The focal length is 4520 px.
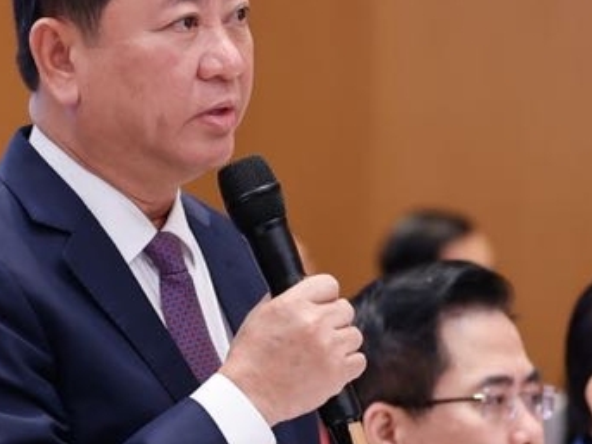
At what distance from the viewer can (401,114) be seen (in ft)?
54.1

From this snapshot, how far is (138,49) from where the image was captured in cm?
396

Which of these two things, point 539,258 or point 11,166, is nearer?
point 11,166

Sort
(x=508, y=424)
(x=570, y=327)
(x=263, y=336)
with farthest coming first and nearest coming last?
(x=570, y=327) → (x=508, y=424) → (x=263, y=336)

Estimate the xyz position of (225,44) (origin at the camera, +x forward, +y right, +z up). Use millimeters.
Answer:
(3994, -62, 157)

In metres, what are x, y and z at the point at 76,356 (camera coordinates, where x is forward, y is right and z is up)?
(3.87, -0.19, -0.12)

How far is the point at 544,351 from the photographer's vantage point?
1627cm

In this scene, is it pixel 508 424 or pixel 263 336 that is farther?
pixel 508 424

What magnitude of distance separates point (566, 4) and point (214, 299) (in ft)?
39.4

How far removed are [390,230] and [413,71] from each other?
1180 millimetres

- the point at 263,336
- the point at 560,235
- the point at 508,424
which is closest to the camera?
the point at 263,336

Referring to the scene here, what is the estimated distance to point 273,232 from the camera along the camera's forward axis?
4083mm

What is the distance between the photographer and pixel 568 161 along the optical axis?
16.2 metres

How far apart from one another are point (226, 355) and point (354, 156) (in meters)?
12.6

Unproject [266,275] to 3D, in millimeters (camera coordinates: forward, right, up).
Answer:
(4094, -27, -48)

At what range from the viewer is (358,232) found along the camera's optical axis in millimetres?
16673

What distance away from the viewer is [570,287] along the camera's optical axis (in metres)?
16.3

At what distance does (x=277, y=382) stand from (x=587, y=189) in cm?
1252

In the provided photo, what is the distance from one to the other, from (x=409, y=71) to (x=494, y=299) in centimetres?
1037

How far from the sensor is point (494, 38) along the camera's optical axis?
1632 centimetres

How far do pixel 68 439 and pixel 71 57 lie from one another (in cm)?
37

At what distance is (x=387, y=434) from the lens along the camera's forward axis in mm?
5933

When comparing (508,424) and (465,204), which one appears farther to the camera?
(465,204)
